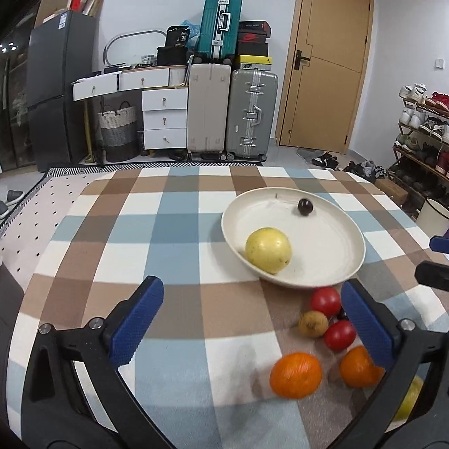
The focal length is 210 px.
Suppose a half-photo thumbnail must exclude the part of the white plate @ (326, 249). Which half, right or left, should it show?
left

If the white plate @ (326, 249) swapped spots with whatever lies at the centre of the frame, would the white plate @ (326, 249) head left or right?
left

